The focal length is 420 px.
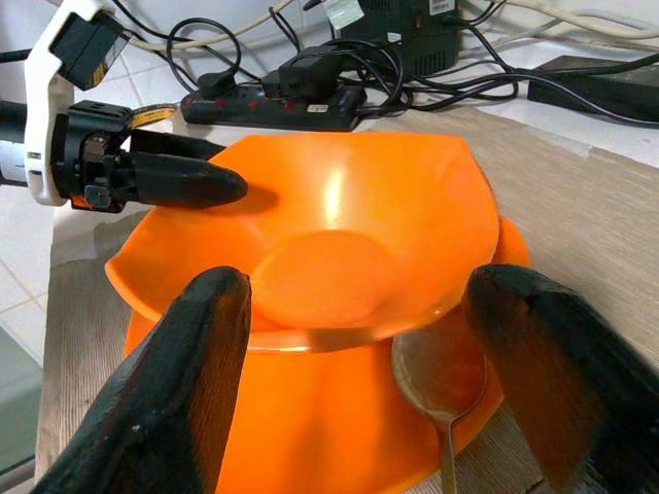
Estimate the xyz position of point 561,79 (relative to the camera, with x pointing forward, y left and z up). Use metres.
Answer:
(0.403, -0.229, 0.161)

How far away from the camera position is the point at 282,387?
0.657ft

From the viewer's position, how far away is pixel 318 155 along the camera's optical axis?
28.8 centimetres

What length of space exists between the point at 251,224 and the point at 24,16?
17.45 inches

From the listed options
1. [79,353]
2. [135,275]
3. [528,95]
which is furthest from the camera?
[528,95]

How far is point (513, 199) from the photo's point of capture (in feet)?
0.982

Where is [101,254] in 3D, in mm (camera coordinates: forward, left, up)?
(336, 186, -10)

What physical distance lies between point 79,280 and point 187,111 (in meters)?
0.302

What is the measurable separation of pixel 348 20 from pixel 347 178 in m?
0.345

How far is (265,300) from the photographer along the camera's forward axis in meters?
0.248

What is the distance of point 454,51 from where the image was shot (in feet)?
1.781

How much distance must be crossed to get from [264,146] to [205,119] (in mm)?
286

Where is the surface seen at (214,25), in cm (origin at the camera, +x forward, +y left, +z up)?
(59.5, 16.6, 31.6)

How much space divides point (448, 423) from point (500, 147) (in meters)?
0.271

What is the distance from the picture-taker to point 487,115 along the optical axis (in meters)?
0.418

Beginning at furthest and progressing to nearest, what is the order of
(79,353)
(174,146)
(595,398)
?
(174,146), (79,353), (595,398)

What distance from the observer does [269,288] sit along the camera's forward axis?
0.255 metres

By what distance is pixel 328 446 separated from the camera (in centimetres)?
17.3

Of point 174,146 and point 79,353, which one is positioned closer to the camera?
point 79,353

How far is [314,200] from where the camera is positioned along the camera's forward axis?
0.293 m

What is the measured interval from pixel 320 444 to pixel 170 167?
17.4cm

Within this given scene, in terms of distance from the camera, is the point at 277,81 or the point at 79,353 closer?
the point at 79,353
